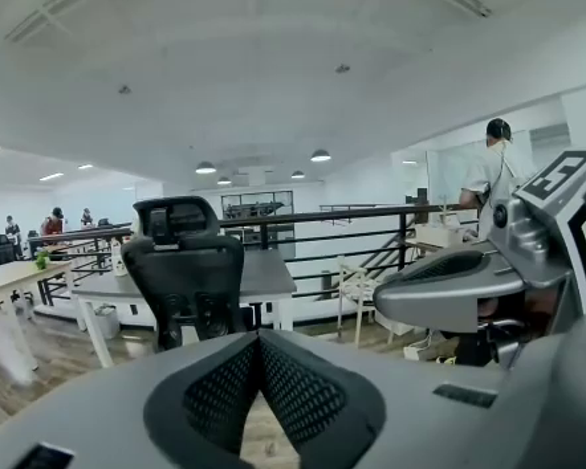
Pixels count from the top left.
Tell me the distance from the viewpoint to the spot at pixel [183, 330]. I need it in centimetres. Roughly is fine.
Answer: The depth is 70 cm.
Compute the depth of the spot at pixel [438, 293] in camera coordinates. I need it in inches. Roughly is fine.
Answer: Roughly 4 in from the viewpoint.
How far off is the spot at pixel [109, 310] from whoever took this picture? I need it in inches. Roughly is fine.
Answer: The depth is 54 in.
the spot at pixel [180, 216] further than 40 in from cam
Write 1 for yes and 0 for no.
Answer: 0
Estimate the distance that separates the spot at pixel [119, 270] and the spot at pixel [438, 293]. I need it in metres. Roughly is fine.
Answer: They're about 1.39 m apart.
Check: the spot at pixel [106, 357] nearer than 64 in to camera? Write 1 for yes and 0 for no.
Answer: 1
